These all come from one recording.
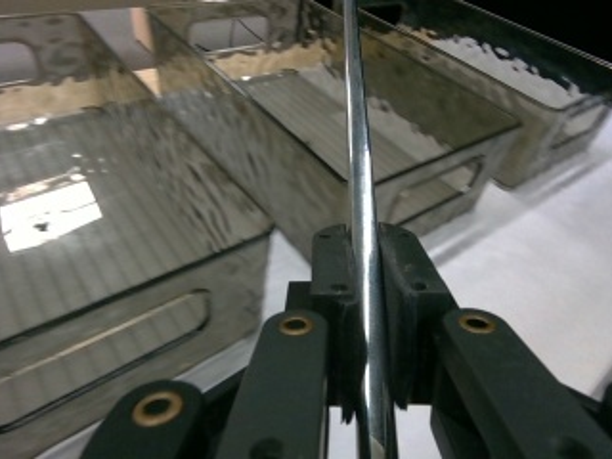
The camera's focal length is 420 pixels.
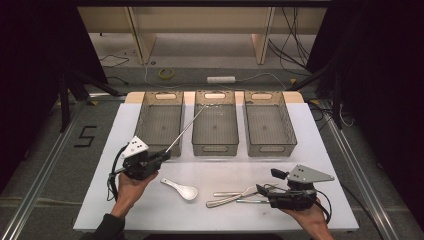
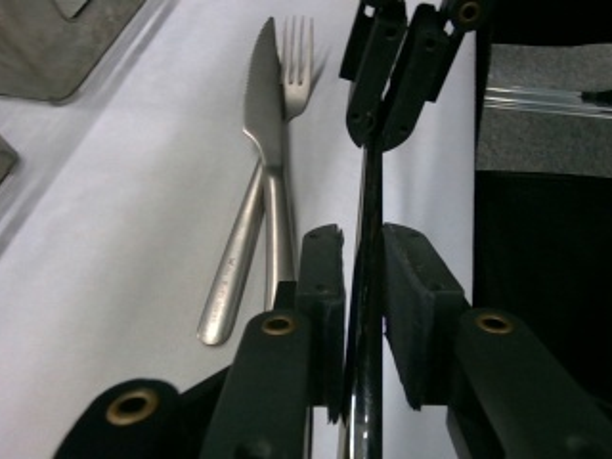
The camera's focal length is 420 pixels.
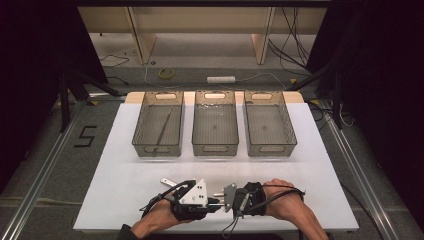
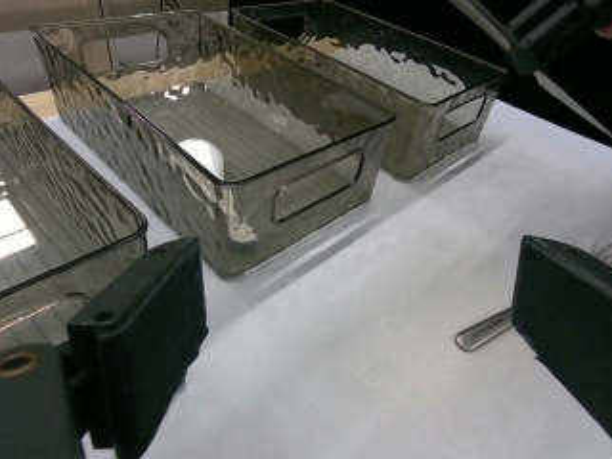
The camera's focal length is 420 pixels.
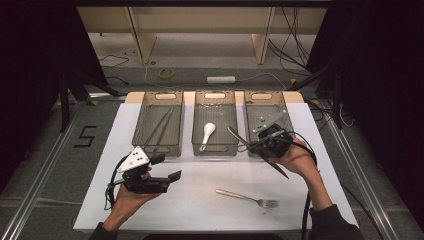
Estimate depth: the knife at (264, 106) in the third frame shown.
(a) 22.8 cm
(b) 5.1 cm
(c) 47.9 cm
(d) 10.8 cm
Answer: a
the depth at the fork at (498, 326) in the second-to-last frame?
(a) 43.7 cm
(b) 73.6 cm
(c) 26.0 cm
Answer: c
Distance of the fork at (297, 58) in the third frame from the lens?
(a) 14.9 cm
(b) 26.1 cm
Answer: b
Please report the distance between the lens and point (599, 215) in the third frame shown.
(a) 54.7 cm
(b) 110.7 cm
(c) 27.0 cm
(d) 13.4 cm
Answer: c
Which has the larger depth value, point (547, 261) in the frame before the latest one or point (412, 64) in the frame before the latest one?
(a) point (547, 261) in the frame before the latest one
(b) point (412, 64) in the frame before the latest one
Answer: b
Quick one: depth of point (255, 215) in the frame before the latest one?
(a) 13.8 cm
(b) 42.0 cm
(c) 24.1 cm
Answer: c
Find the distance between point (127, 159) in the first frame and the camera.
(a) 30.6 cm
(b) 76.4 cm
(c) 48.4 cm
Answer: a
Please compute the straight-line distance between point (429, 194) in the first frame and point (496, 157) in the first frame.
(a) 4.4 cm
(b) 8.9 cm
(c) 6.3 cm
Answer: c
